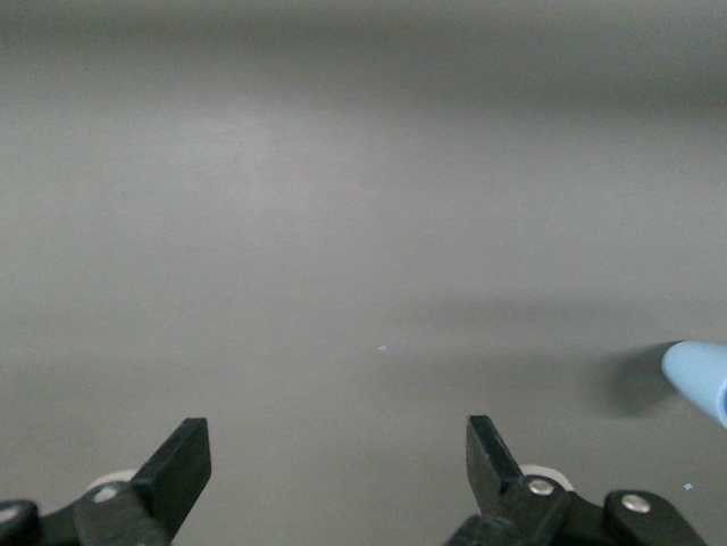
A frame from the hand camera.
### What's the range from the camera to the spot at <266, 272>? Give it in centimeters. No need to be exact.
51 cm

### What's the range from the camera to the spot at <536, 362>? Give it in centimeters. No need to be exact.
52 cm

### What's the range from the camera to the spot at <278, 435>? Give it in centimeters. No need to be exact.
54 cm

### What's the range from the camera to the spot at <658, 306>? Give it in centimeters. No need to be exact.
50 cm

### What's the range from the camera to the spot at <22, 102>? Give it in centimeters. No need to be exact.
49 cm

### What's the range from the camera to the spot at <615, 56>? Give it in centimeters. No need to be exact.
46 cm

